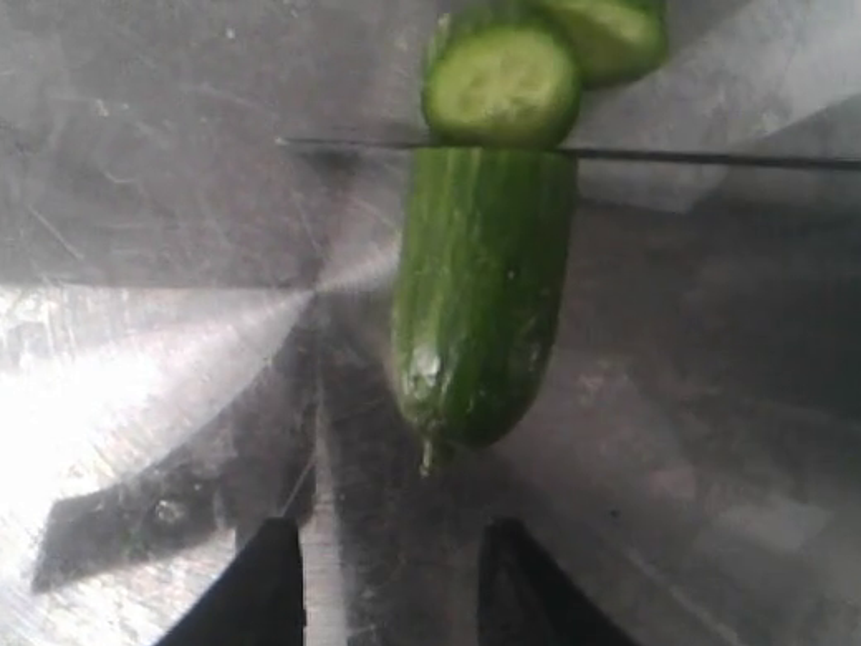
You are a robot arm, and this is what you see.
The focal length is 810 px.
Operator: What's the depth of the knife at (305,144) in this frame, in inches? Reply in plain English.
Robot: From the viewpoint of this photo, the knife at (305,144) is 5.3 in away.
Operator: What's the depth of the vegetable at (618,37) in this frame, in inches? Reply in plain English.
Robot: From the viewpoint of this photo, the vegetable at (618,37) is 4.8 in away.
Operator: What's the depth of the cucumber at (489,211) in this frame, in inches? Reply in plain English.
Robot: From the viewpoint of this photo, the cucumber at (489,211) is 4.2 in away.
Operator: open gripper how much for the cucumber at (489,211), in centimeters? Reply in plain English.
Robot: Side to side, the width of the cucumber at (489,211) is about 2.2 cm.
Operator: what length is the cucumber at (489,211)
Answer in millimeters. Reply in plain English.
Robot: Measured along its longest side, the cucumber at (489,211) is about 40 mm.
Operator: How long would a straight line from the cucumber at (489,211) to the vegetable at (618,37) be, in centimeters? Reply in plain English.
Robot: The distance from the cucumber at (489,211) to the vegetable at (618,37) is 3.8 cm.
